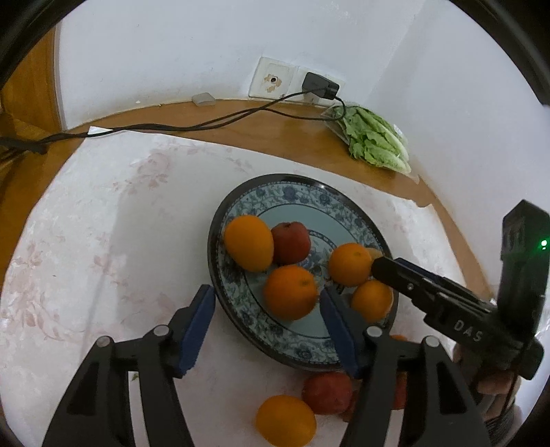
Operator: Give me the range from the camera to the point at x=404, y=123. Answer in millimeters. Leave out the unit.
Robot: 453
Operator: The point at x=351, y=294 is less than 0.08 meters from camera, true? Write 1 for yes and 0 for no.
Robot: 0
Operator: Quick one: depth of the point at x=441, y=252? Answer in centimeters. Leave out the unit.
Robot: 27.1
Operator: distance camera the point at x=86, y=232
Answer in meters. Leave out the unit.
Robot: 0.121
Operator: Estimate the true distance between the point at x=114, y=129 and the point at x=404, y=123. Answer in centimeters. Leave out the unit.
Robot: 67.3
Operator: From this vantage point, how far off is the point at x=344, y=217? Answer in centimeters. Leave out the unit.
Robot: 21.1
